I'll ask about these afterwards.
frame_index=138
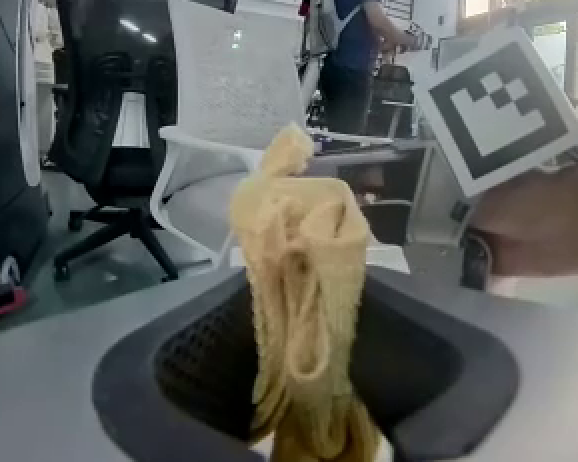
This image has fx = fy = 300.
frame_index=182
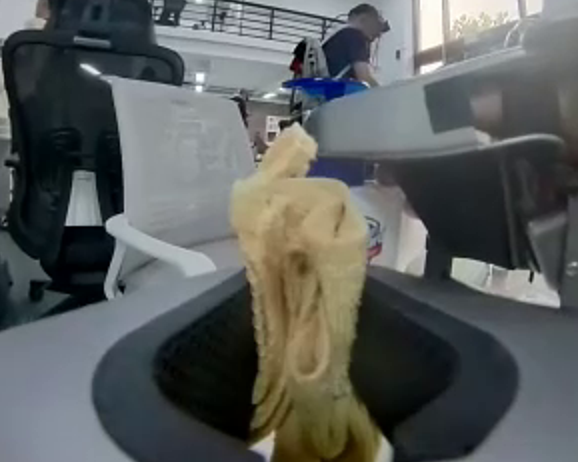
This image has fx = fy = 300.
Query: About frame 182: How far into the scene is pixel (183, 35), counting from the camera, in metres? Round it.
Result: Roughly 4.32 metres from the viewpoint.
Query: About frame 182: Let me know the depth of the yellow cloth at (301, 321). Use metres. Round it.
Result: Estimated at 0.09 metres.
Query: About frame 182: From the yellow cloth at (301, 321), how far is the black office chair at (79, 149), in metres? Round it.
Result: My estimate is 0.91 metres.
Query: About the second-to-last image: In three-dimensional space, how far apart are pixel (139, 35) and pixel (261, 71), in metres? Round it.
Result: Best guess: 0.36 metres.
